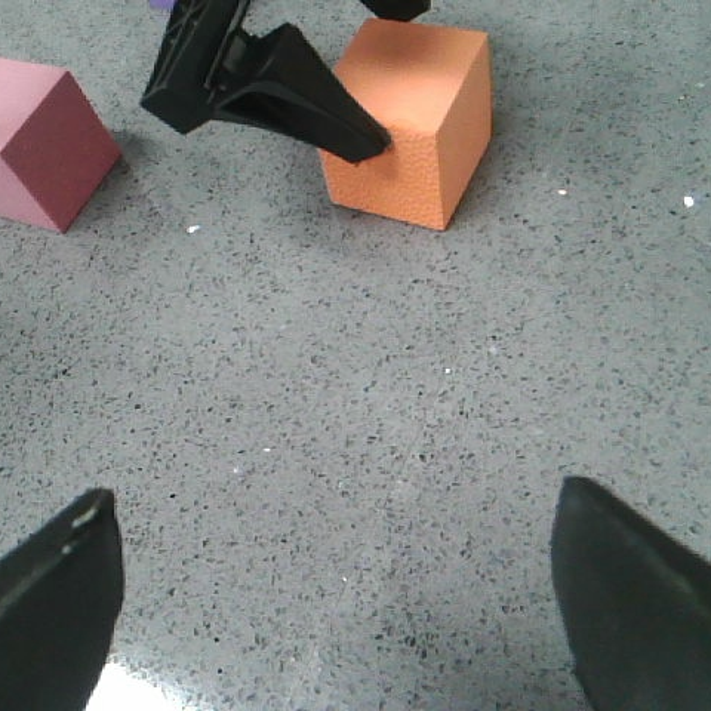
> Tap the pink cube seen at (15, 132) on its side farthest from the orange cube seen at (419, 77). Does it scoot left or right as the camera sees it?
right
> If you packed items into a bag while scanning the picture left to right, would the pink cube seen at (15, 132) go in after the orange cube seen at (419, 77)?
no
